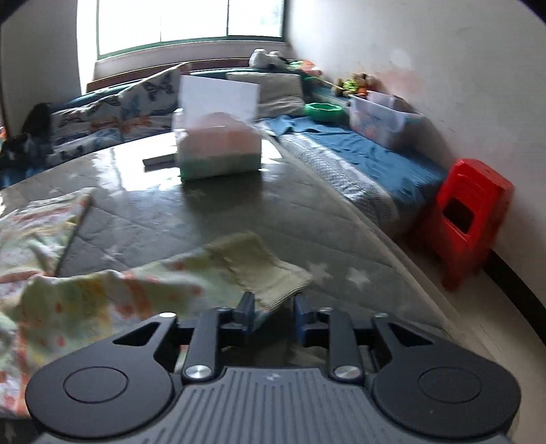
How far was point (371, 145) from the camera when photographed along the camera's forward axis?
1.335 metres

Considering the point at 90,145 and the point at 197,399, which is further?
the point at 90,145

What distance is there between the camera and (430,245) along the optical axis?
3.589ft

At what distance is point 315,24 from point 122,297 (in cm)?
268.7

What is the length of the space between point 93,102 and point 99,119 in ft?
0.570

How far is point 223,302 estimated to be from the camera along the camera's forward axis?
181mm

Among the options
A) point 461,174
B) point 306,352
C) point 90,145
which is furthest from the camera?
point 90,145

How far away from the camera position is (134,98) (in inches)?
54.17

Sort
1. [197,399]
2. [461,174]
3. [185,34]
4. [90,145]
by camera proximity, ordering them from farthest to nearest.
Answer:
[185,34]
[90,145]
[461,174]
[197,399]

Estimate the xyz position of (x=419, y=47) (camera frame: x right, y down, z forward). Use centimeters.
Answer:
(92.2, -118.6, 105.0)

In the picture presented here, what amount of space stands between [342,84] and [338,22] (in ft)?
2.130

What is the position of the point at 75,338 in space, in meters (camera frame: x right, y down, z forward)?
(-0.156, 0.081, 0.143)

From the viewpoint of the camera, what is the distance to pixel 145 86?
1.380 metres

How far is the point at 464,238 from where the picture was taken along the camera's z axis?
2.890 ft

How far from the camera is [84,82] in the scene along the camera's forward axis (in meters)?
1.337

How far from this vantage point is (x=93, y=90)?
145.6cm

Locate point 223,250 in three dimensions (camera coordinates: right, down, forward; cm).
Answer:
(-4.3, 1.2, 21.7)

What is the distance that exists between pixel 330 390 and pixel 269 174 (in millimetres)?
322

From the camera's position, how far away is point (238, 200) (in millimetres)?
293

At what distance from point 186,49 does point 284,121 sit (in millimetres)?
1462

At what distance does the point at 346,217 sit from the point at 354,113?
4.865ft

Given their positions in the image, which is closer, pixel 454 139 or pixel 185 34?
pixel 454 139

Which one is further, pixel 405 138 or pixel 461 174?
pixel 405 138
